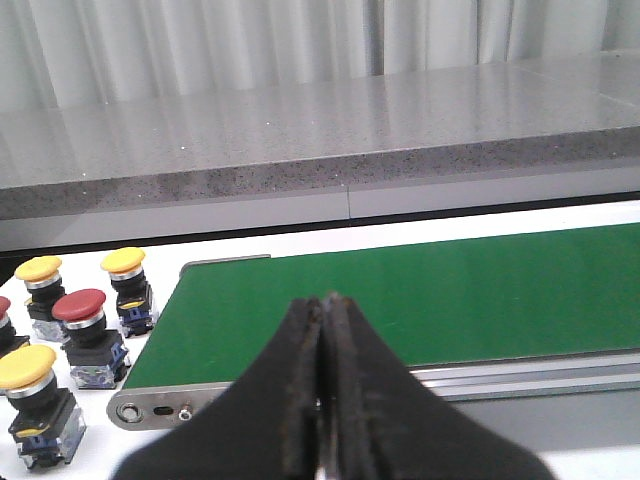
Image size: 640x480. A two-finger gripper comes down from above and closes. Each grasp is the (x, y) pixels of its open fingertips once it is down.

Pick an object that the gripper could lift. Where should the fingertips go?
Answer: [[48, 348], [128, 318]]

